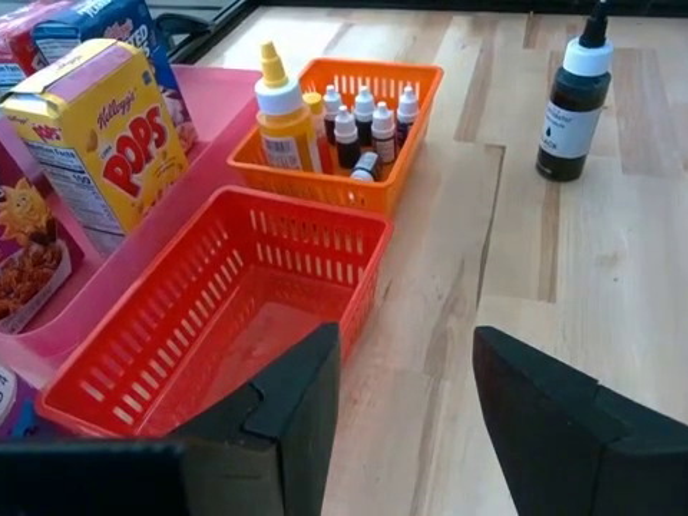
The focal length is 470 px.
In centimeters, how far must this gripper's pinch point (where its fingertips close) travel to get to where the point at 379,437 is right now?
14.0

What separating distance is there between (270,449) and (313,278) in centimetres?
24.5

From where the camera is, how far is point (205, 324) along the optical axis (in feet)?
0.930

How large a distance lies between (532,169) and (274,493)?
35.0cm

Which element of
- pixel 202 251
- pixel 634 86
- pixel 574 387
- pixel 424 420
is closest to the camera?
pixel 574 387

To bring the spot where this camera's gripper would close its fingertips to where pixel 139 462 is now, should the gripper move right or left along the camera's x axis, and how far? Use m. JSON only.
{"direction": "left", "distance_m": 0.031}

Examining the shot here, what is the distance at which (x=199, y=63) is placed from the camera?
54.5 centimetres

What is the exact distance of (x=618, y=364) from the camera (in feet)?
0.786

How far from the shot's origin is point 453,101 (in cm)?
43.4

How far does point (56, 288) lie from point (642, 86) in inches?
20.11

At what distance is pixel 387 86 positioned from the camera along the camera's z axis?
0.380 metres

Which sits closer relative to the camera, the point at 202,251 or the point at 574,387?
the point at 574,387

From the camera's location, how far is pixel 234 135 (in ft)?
1.039

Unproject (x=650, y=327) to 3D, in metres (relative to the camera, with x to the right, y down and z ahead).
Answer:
(0.173, 0.039, 0.252)

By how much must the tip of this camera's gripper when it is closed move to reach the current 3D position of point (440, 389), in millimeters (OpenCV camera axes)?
(36, 49, 135)

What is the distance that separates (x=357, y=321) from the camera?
0.252 metres

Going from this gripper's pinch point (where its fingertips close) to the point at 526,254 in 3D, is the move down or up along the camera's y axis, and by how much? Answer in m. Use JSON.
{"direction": "up", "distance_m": 0.023}

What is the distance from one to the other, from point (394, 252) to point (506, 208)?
0.090 metres

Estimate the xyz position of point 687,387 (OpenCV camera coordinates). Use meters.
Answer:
(0.176, 0.066, 0.226)

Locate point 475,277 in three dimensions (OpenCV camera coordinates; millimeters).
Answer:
(83, 12, 291)

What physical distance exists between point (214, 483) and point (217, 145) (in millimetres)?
285

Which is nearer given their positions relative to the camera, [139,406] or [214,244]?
[139,406]

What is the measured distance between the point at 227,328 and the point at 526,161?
0.259m

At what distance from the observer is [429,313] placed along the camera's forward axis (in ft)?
0.910

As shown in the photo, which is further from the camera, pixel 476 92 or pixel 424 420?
pixel 476 92

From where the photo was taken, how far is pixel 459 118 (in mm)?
414

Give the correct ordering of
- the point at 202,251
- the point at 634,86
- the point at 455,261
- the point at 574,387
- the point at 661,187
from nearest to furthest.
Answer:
the point at 574,387 → the point at 202,251 → the point at 455,261 → the point at 661,187 → the point at 634,86
